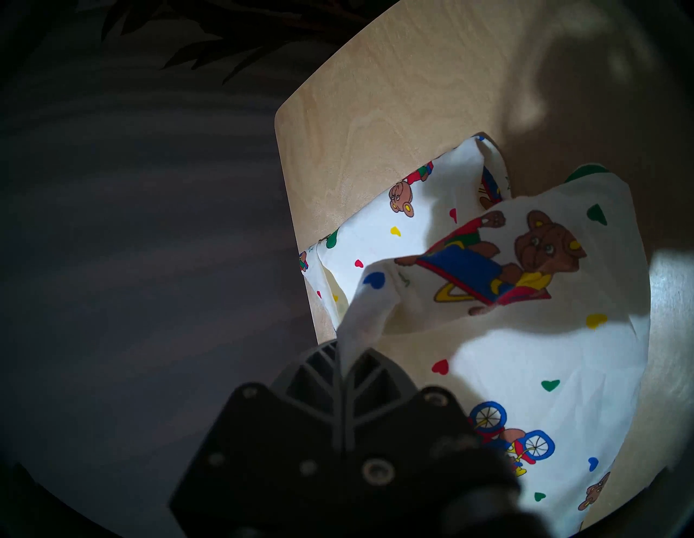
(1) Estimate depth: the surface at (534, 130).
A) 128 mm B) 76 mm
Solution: A) 128 mm
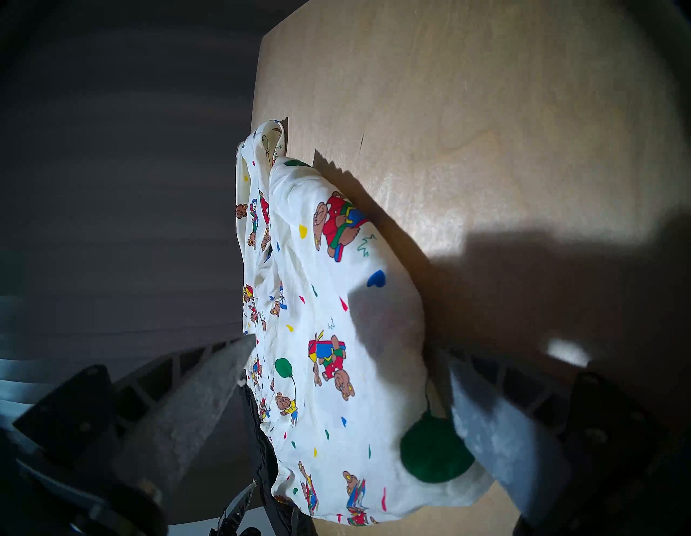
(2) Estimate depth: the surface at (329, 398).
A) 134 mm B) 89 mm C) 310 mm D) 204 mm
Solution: D) 204 mm
